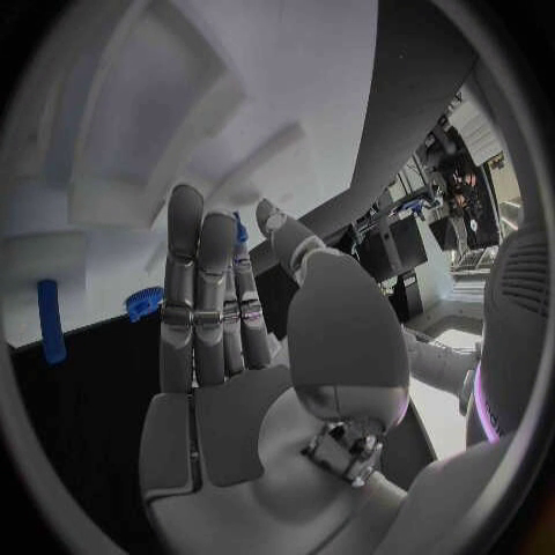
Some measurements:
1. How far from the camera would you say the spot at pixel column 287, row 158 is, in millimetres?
94 millimetres
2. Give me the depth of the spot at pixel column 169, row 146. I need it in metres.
0.050 metres
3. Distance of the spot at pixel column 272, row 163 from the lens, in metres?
0.092 metres
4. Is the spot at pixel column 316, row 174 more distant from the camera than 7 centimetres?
yes
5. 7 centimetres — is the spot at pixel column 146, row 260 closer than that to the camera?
no
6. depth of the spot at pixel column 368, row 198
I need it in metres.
0.315 metres
